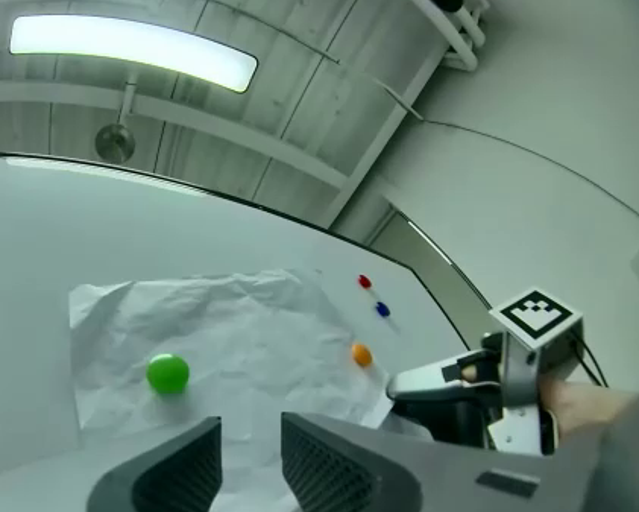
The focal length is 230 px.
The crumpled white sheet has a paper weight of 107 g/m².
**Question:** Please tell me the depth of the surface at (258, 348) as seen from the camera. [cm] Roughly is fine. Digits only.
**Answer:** 19

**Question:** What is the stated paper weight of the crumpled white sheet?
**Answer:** The stated paper weight of the sheet is 107 g/m².

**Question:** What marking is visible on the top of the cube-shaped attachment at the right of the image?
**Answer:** It bears a square black-and-white fiducial marker pattern.

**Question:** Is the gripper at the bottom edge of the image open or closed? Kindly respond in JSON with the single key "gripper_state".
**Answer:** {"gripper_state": "open"}

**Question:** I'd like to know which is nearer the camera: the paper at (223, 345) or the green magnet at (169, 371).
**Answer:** green magnet

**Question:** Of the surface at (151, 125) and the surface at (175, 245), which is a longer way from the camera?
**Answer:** surface at (151, 125)

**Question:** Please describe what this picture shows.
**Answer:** The picture shows a white surface with a crumpled sheet of paper and several small colourful objects, viewed past dark gripper fingers, with a second hand-held device at the right and a lit ceiling above.

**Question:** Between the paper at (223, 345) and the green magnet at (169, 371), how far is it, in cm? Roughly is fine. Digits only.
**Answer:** 6

